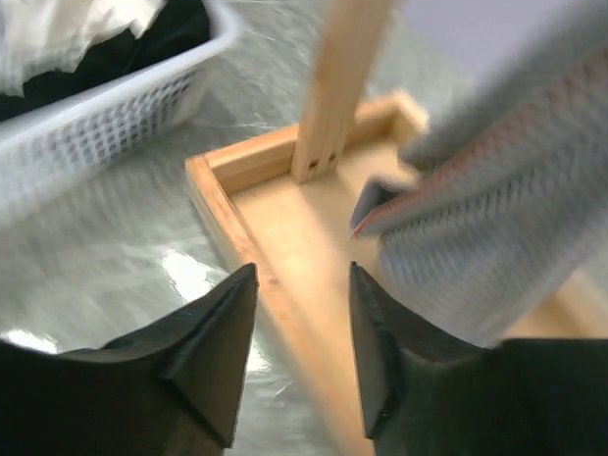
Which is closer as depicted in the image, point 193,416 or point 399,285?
point 193,416

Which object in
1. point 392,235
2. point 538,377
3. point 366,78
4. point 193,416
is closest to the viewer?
point 538,377

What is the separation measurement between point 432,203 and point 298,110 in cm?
25.7

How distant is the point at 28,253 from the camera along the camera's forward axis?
303 millimetres

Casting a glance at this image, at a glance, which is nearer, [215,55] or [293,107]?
[215,55]

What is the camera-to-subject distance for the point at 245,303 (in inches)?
5.22

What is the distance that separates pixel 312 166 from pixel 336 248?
0.264ft

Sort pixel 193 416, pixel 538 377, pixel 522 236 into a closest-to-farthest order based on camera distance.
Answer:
pixel 538 377, pixel 193 416, pixel 522 236

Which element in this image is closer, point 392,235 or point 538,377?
point 538,377

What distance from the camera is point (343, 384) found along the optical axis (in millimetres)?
290

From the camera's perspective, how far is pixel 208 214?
0.310 meters

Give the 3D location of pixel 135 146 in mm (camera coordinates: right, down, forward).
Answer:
(-156, -76, 360)

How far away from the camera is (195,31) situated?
1.030ft

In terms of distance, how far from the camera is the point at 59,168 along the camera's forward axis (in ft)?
1.001

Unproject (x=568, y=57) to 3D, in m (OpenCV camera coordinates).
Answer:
(0.124, -0.080, 0.175)

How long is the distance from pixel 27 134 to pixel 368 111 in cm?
27.6

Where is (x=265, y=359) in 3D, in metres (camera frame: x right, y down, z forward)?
(-0.029, 0.100, 0.294)

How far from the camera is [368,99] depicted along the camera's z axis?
463 mm

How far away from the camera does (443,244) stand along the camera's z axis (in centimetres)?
24.2

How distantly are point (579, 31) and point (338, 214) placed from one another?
0.230 m

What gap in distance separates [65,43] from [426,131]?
0.374 meters

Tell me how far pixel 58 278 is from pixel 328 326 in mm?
212

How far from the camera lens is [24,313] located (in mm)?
282
